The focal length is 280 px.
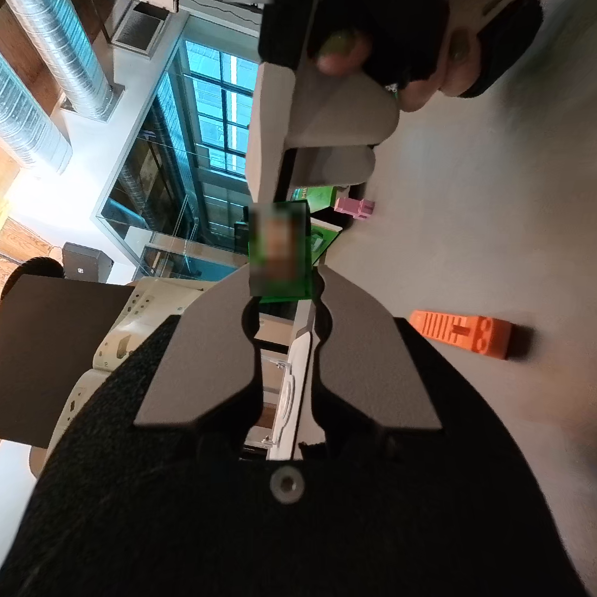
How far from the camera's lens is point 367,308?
3.94 inches

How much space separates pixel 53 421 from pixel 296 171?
530 mm

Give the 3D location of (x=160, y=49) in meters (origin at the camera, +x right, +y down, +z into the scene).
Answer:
(-1.593, -2.889, 3.055)

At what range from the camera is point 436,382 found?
0.07 metres

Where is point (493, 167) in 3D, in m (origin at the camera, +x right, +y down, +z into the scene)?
(0.104, -0.071, 0.155)

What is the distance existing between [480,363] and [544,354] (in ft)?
0.09

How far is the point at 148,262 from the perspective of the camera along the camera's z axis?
401.6 centimetres

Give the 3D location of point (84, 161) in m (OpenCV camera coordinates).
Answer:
(-2.098, -1.346, 2.600)

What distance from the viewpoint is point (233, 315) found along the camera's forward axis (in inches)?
3.69

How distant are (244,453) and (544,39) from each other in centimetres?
209.2

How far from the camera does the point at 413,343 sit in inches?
3.42

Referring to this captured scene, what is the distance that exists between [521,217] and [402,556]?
14.2 centimetres

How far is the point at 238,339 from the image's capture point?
0.278ft

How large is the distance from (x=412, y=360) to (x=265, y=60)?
0.12 metres

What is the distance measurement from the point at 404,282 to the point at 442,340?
72 millimetres

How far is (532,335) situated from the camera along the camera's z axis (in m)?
0.11

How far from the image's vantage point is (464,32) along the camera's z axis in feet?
0.41

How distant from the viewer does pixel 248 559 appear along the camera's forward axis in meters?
0.04
